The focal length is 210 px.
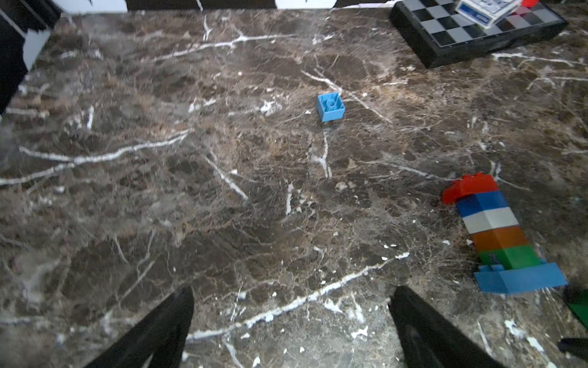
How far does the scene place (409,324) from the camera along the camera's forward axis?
0.271ft

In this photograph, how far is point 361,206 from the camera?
0.263 metres

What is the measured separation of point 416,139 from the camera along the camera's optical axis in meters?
0.306

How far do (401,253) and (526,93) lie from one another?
0.358m

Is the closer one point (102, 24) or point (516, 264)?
point (516, 264)

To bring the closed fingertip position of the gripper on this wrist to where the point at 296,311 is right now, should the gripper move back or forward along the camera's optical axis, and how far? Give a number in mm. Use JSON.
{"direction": "forward", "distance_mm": 121}

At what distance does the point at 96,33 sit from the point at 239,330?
537 millimetres

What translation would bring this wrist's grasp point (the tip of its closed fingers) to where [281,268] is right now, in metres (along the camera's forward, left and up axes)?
(0.137, 0.008, -0.045)

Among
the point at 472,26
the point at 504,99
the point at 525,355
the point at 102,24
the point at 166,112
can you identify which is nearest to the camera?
the point at 525,355

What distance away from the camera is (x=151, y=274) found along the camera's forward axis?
228mm

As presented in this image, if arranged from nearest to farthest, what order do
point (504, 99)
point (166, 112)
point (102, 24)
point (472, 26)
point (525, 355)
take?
point (525, 355)
point (166, 112)
point (504, 99)
point (472, 26)
point (102, 24)

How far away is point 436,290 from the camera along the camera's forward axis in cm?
22.7

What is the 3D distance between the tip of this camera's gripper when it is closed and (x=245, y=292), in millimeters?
150

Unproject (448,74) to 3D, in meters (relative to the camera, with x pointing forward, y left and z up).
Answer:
(0.359, -0.280, 0.169)

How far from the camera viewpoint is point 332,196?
267 mm

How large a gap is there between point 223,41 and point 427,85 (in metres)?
0.370

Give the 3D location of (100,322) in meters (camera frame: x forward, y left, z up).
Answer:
(0.209, 0.192, -0.138)

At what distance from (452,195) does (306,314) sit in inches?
8.60

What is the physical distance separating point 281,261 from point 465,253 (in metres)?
0.218

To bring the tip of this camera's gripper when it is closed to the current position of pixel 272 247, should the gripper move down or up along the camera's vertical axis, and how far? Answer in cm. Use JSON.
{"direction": "down", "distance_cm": 2.5}

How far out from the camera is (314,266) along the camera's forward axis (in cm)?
23.4

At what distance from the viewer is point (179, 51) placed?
370mm

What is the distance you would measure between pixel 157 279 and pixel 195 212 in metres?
0.076

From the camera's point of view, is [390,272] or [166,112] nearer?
[390,272]

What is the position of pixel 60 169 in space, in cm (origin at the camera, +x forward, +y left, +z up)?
(27.5, 30.7, 1.1)

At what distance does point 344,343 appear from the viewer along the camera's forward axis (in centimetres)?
20.7

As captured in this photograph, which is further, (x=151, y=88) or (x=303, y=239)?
(x=151, y=88)
